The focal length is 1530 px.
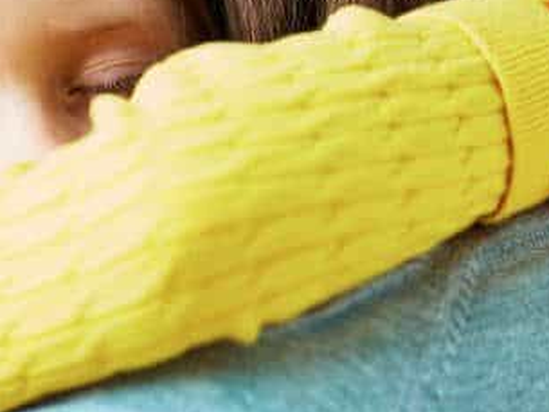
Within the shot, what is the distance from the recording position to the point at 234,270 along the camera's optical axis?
0.66 meters

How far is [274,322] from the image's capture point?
0.70 m

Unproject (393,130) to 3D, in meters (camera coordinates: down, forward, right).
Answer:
(-0.03, 0.70, 0.05)

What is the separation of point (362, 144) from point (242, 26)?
0.22m

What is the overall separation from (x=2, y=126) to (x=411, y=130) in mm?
313

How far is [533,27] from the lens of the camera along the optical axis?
2.49ft

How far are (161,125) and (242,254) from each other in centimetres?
7

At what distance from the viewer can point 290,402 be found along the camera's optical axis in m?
0.68

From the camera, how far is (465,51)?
736mm

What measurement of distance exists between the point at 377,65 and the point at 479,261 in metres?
0.11

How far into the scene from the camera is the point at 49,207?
68 centimetres

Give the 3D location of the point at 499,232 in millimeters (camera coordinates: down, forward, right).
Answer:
(13, 756, 112)

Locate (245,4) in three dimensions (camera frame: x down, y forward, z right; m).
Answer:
(-0.12, 0.88, -0.02)

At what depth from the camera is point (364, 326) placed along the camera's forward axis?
0.70 metres

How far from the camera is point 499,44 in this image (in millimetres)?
739

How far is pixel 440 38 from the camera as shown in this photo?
2.42 feet

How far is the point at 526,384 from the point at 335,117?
16 cm

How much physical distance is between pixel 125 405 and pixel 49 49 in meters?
0.30
